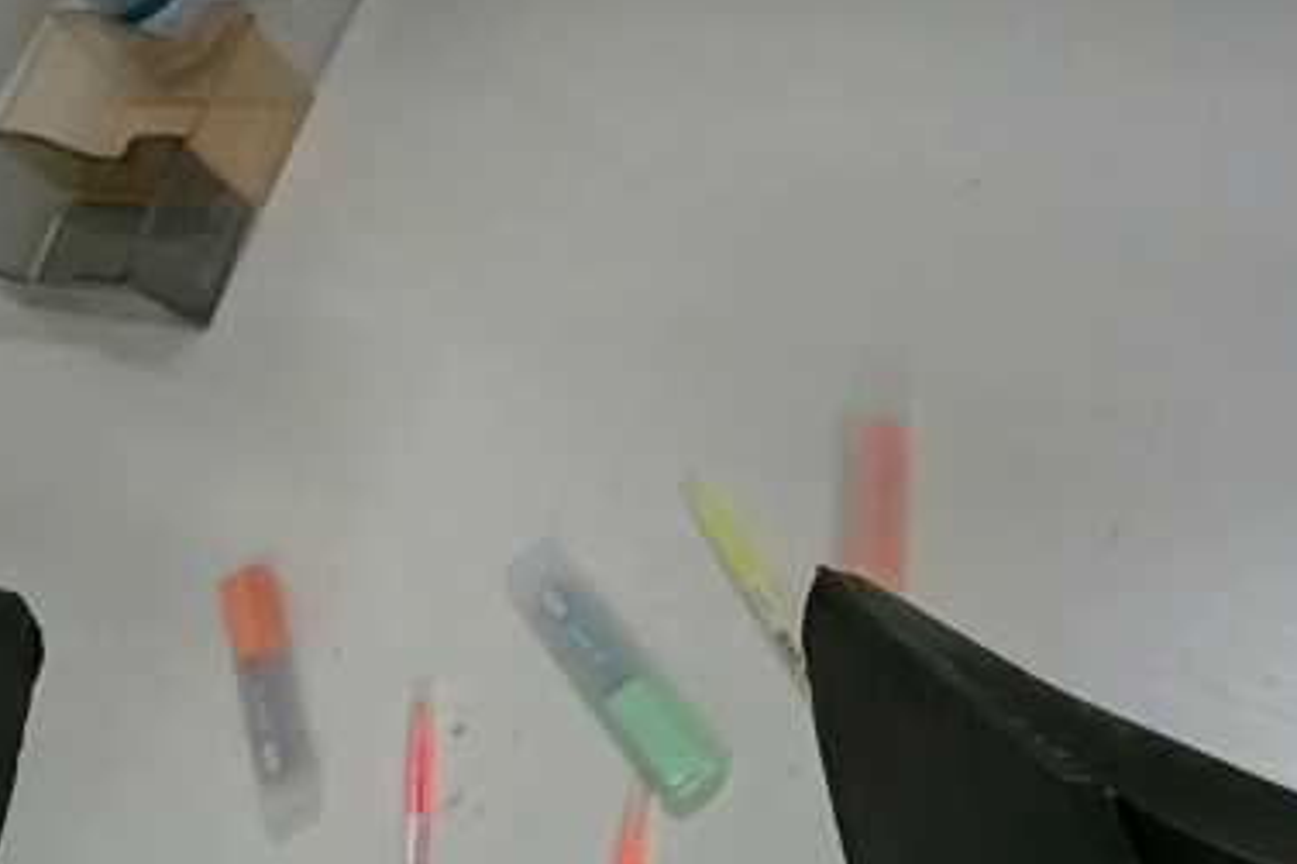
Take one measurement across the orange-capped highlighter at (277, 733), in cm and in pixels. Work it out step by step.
Physical size ≈ 11.4 cm
Edges: (245, 570), (297, 830)
Size in pixels = √((297 - 245)² + (830 - 570)²) = 265 px
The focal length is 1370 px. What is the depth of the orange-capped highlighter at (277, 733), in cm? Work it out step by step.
Depth = focal length · physical size / size in pixels = 1370 · 11.4 / 265 = 58.9 cm
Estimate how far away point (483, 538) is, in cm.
55.3
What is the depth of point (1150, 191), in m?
0.479
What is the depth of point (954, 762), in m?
0.104
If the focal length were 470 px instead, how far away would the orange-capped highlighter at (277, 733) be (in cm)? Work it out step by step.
Depth = focal length · physical size / size in pixels = 470 · 11.4 / 265 = 20.2 cm
